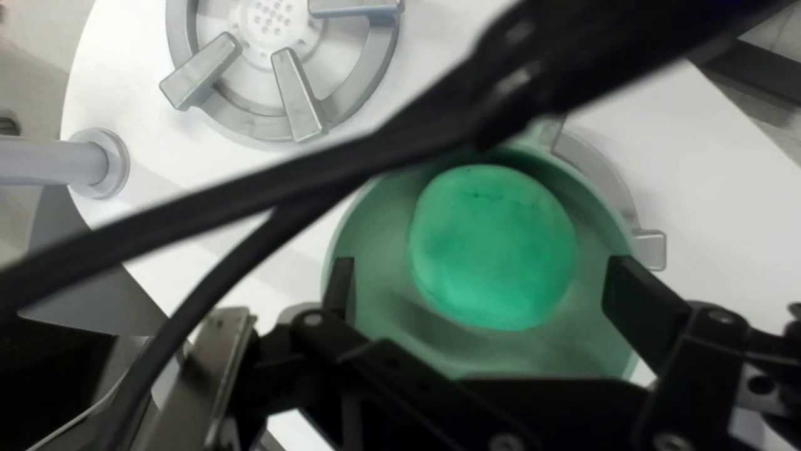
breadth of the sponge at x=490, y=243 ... 5.9 centimetres
